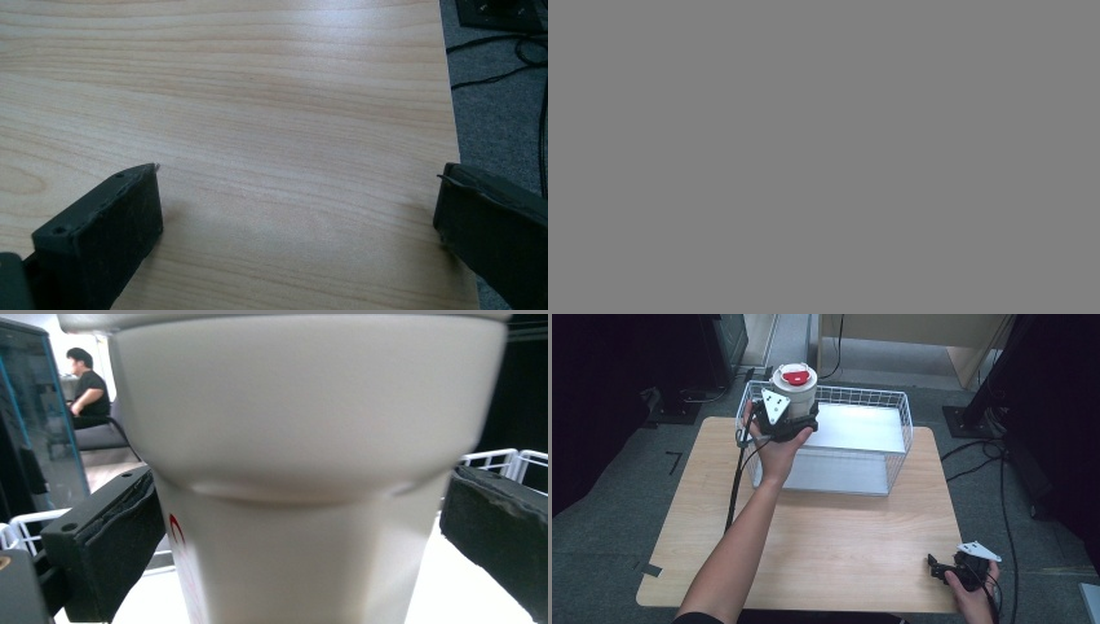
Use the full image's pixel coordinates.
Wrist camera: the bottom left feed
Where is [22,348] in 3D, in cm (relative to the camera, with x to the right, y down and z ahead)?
(-101.9, -49.1, 113.0)

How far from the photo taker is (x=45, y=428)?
4.059ft

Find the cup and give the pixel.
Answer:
(304, 474)

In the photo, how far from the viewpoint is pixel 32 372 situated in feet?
3.884

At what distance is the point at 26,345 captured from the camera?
1163 millimetres

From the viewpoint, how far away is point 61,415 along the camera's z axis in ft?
4.625

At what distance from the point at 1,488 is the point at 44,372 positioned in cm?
62.0

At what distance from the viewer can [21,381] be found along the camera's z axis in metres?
1.094

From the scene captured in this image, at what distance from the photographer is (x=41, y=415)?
1.215 m

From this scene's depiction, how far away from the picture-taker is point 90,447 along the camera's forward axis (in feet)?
9.514

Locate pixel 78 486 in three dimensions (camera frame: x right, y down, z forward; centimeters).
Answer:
(-109.0, 9.6, 154.9)

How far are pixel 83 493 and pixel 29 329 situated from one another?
0.852 m

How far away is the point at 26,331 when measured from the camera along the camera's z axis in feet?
3.862
